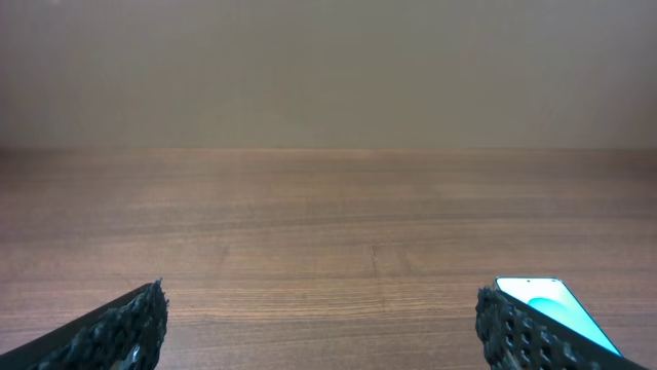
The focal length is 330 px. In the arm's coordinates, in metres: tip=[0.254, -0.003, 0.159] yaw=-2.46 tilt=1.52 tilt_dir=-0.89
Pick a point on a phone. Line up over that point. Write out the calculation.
Phone: at (544, 293)
Going straight down, the gripper lands: below the picture
Error right in the picture ≈ 0.210 m
Error up in the picture ≈ 0.161 m
Picture right, in the arm's axes = (cos(yaw), sin(yaw)) = (cos(-2.46), sin(-2.46)) = (-0.777, -0.630)
Picture up, in the arm's axes = (-sin(yaw), cos(yaw)) = (0.630, -0.777)
Move = error right × picture right + error up × picture up = 0.210 × (-0.777, -0.630) + 0.161 × (0.630, -0.777) = (-0.062, -0.257) m
Target = tip + move = (0.254, -0.003) + (-0.062, -0.257) = (0.192, -0.260) m
Length of the move = √((-0.062)² + (-0.257)²) = 0.264 m
Lined up before the move (within 0.02 m)? 0.264 ≥ 0.02, so no
